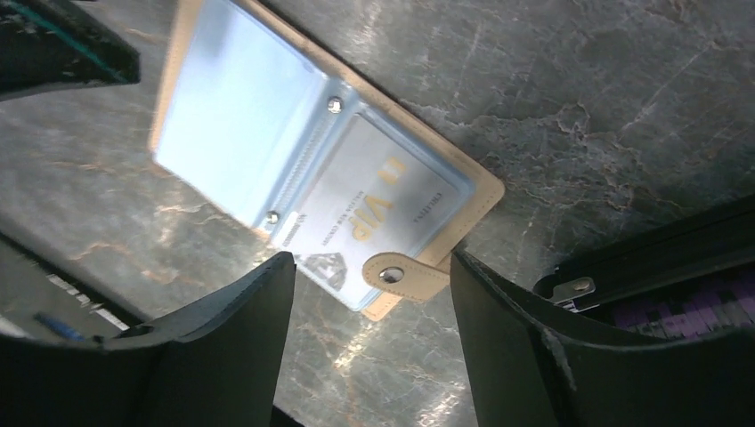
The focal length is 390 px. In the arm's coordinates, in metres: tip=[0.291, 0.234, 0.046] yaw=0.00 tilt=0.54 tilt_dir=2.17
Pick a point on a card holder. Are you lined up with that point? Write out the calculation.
Card holder: at (297, 147)
Spot straight below the gripper: (394, 225)
Offset right in the image: about -0.044 m
Offset up in the image: about 0.034 m
Image right, in the arm's axes = (cos(yaw), sin(yaw)) = (cos(0.00), sin(0.00)) = (1.000, 0.000)
Image up, in the arm's axes = (-sin(yaw), cos(yaw)) = (0.000, 1.000)
Move = offset right * image right + offset up * image up = -0.044 * (1.000, 0.000) + 0.034 * (0.000, 1.000) = (-0.044, 0.034) m
Goal = tip + move = (0.291, 0.234) + (-0.044, 0.034) = (0.247, 0.268) m
Distance to move = sqrt((-0.044)^2 + 0.034^2) = 0.056 m
Lined up (within 0.02 m)? 0.056 >= 0.02, so no
